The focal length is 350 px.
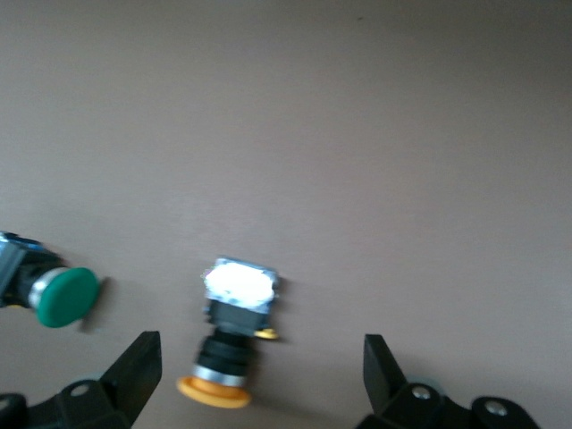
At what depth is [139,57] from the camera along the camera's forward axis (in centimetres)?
27.6

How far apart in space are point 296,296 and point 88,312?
13.7 centimetres

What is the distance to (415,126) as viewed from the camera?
238 mm

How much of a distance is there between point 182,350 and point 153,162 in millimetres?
132

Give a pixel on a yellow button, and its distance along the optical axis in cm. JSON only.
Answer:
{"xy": [231, 343], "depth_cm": 18.6}

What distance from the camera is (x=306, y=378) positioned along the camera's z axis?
20.3cm

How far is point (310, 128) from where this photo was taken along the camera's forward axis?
245 millimetres

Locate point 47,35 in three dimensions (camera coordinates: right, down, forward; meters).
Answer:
(-0.204, -0.153, 0.291)

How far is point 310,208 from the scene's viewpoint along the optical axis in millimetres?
230

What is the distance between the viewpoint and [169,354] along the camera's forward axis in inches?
8.43

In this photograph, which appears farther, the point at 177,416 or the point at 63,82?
the point at 63,82

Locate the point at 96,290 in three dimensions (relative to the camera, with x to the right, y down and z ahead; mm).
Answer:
(-124, 48, 221)

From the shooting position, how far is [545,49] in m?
0.243

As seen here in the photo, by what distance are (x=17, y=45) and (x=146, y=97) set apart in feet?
0.440

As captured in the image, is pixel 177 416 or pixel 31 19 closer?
pixel 177 416

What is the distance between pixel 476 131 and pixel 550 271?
0.324 feet

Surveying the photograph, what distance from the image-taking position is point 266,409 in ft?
0.660

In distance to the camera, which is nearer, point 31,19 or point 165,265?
point 165,265
